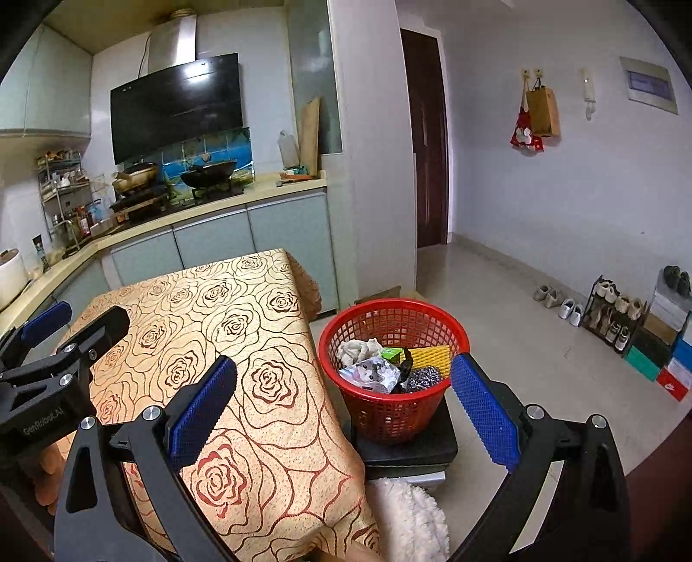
The spot at pixel 289,204 vs the spot at pixel 346,314: is the first one farther from the camera? Return a boolean.
true

Tell me if the spot at pixel 519,398 is beyond 90 inches from the camera. Return a boolean.
false

By how much does the camera's distance to the spot at pixel 423,199 exceed its distance to the spot at pixel 346,135? Use inches.
51.0 inches

need distance the spot at pixel 519,398 to the spot at pixel 383,448
Use inches.
34.9 inches

Between the spot at pixel 451,189 and the spot at pixel 383,448, what's closest to the camera?
the spot at pixel 383,448

How far do you reckon the spot at pixel 451,189 is from the spot at pixel 289,204? Use inches.
67.4 inches

